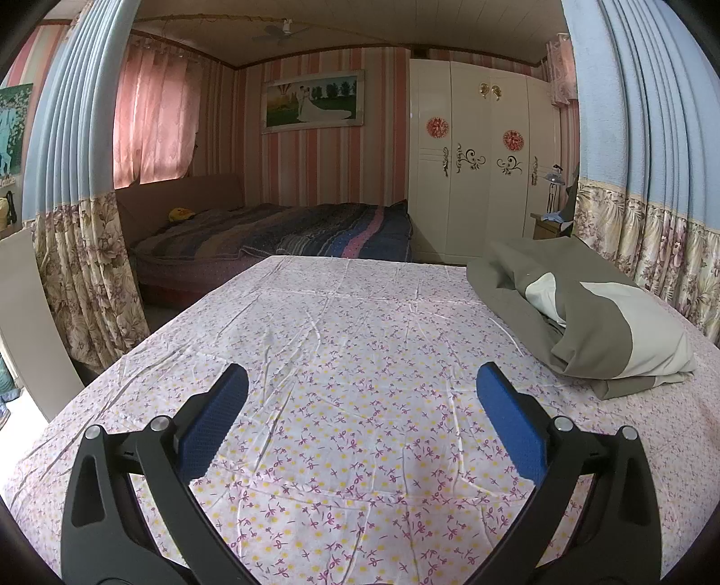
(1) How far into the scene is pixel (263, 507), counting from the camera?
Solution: 12.4 centimetres
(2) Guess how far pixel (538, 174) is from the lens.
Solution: 217.1 centimetres
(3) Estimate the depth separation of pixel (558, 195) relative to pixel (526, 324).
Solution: 185.2 centimetres
